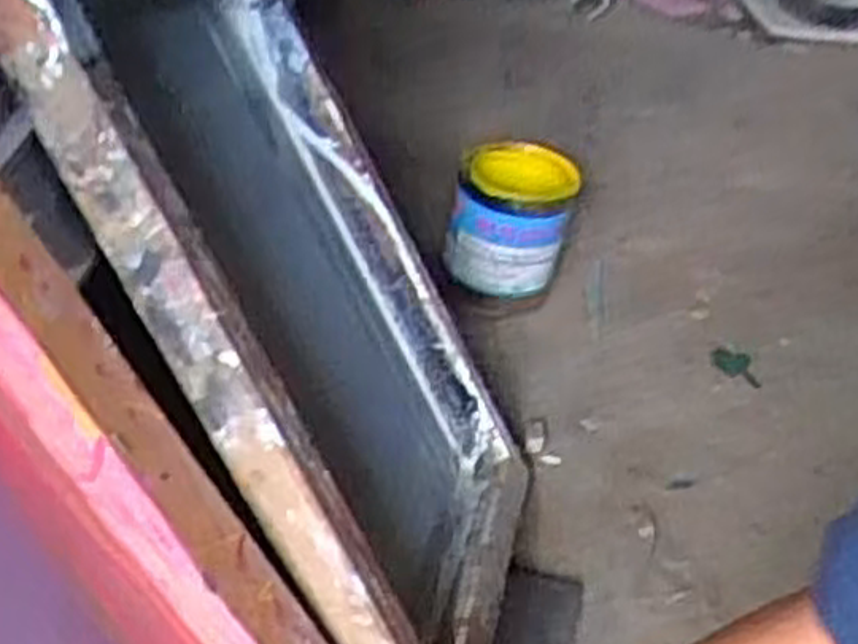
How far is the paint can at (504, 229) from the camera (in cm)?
111.4
